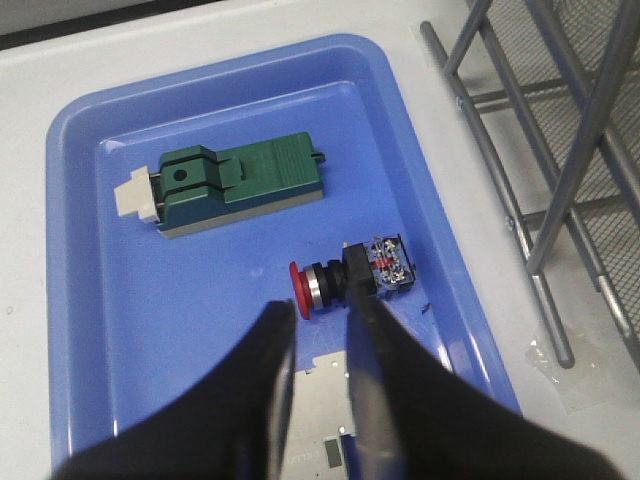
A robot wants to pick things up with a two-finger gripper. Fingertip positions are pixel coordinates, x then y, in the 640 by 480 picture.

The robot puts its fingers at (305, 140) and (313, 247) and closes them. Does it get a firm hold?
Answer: No

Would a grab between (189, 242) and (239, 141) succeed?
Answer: Yes

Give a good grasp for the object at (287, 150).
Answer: [[220, 146], [233, 230]]

